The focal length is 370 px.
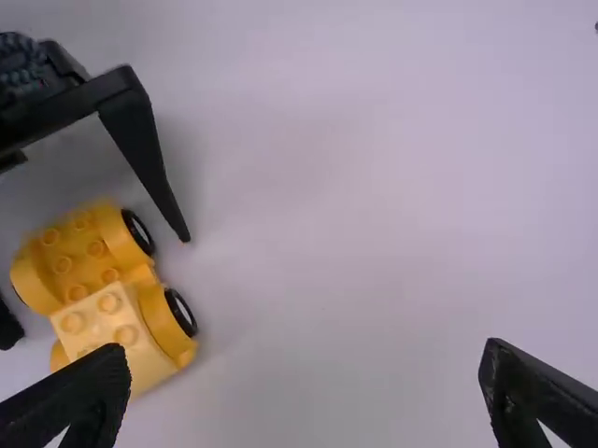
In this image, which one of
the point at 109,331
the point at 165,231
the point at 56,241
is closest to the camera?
the point at 109,331

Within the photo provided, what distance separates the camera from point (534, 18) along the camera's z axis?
0.266m

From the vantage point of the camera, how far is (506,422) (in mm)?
83

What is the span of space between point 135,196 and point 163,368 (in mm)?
101

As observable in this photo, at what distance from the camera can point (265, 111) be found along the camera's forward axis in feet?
0.753

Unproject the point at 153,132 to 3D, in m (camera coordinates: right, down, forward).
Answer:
(-0.064, -0.042, 0.159)

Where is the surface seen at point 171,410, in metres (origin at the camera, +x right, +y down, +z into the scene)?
(-0.066, 0.093, 0.186)

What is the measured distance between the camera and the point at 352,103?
0.774 feet

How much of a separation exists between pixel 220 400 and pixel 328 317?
7.1cm

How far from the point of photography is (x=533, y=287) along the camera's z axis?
0.216 m

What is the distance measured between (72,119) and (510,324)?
0.242 m

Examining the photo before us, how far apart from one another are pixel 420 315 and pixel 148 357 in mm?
142

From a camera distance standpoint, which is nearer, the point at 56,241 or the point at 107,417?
the point at 107,417

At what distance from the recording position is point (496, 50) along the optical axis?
255mm

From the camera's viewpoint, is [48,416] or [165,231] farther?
[165,231]

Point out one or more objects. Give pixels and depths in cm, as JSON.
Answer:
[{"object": "pale block", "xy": [112, 327], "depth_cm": 15.5}]

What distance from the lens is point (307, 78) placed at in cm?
23.7

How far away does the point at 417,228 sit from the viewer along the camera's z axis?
21.9 centimetres
